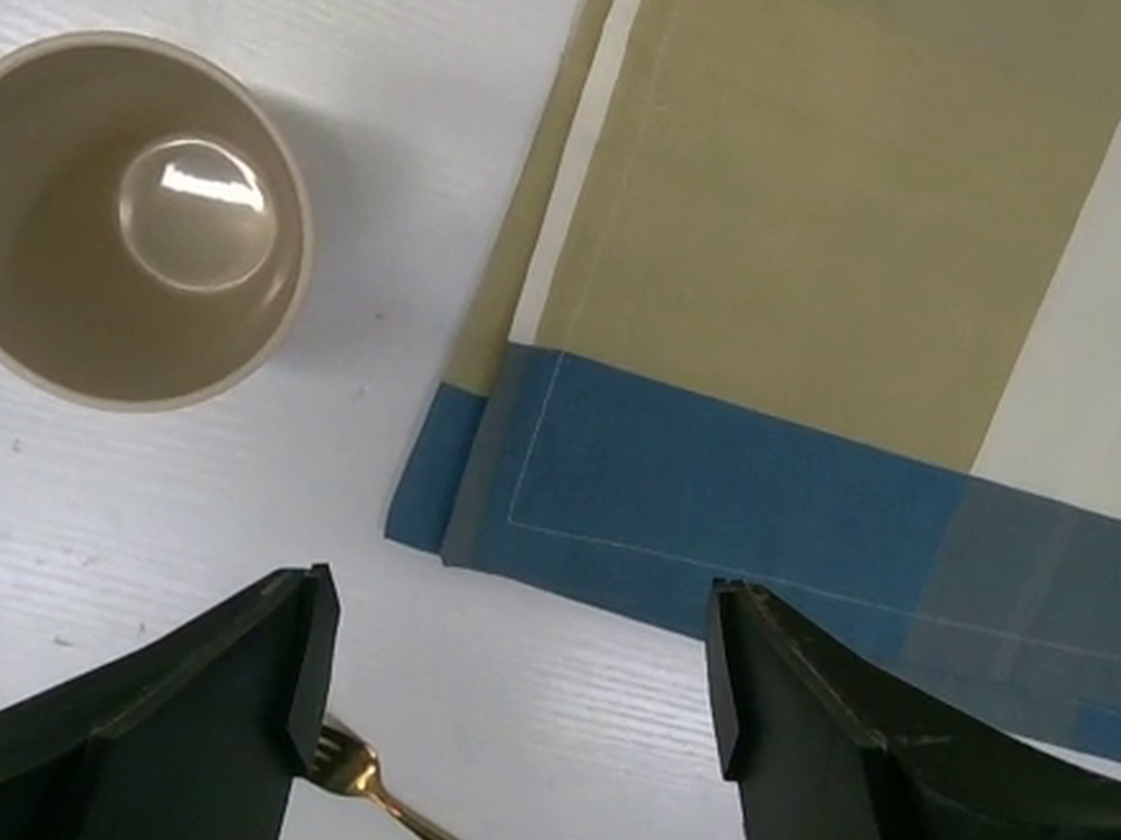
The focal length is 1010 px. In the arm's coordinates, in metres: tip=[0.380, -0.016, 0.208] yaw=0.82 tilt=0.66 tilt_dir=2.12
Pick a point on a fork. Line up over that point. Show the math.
Fork: at (346, 764)
Spot straight below the gripper: (420, 395)
Gap right in the image ≈ -0.030 m
Gap up in the image ≈ -0.136 m
Image right, in the arm's axes = (cos(yaw), sin(yaw)) = (cos(0.82), sin(0.82)) = (0.682, 0.731)
Image up, in the arm's axes = (-sin(yaw), cos(yaw)) = (-0.731, 0.682)
Move = gap right × image right + gap up × image up = -0.030 × (0.682, 0.731) + (-0.136) × (-0.731, 0.682) = (0.079, -0.115) m
Target = tip + move = (0.380, -0.016) + (0.079, -0.115) = (0.459, -0.131) m
Distance to move = √(0.079² + (-0.115)²) = 0.140 m
Lined up before moving (within 0.02 m)? 0.140 ≥ 0.02, so no
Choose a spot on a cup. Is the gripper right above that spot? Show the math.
Cup: at (121, 236)
Spot straight below the gripper: (420, 395)
Gap right in the image ≈ -0.089 m
Gap up in the image ≈ 0.052 m
Image right, in the arm's axes = (cos(yaw), sin(yaw)) = (cos(0.82), sin(0.82)) = (0.682, 0.731)
Image up, in the arm's axes = (-sin(yaw), cos(yaw)) = (-0.731, 0.682)
Move = gap right × image right + gap up × image up = -0.089 × (0.682, 0.731) + 0.052 × (-0.731, 0.682) = (-0.099, -0.030) m
Target = tip + move = (0.380, -0.016) + (-0.099, -0.030) = (0.281, -0.046) m
Distance to move = √((-0.099)² + (-0.030)²) = 0.103 m
Lined up (within 0.02 m)? 0.103 ≥ 0.02, so no
